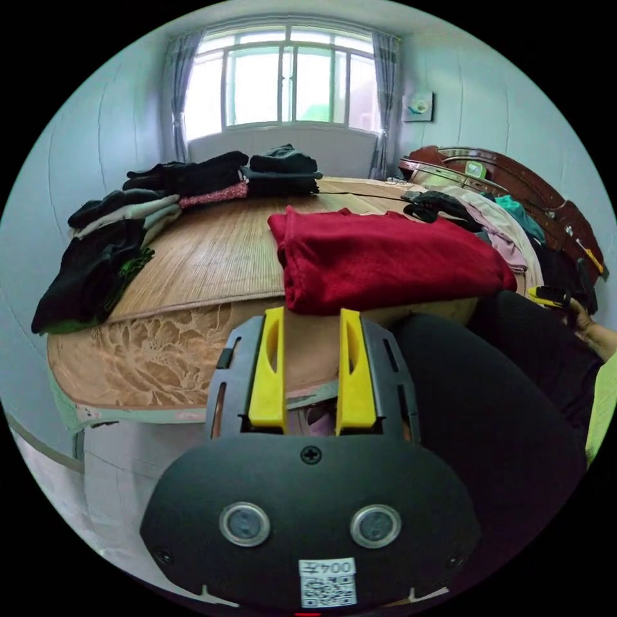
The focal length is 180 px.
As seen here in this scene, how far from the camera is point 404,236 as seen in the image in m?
0.370

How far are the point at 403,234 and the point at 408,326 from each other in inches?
9.50

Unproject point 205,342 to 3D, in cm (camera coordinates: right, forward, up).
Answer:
(-17.3, 26.6, -4.6)

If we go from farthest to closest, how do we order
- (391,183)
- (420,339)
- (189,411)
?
(391,183), (189,411), (420,339)

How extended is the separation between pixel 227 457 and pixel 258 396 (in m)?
0.029

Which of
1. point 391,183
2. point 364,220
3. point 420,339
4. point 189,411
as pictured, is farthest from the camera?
point 391,183

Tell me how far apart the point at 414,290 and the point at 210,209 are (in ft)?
3.230

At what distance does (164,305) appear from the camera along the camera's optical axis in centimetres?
26.3

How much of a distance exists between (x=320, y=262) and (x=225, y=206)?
790 millimetres

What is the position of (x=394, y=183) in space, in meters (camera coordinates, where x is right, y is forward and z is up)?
(1.079, 1.835, 1.685)

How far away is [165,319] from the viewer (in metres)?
0.257

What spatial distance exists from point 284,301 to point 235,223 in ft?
1.463

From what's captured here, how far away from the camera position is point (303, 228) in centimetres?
35.9

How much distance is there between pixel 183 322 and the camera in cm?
26.1

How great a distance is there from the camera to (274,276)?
1.051 ft

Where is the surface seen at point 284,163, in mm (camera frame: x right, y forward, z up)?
(-138, 732, 768)

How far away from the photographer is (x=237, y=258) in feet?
1.220

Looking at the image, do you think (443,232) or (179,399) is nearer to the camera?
(179,399)

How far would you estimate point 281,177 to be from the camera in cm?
78.1

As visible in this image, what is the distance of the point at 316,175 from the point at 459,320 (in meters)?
0.945

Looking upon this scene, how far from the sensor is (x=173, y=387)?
0.910ft

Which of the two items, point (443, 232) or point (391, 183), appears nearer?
point (443, 232)
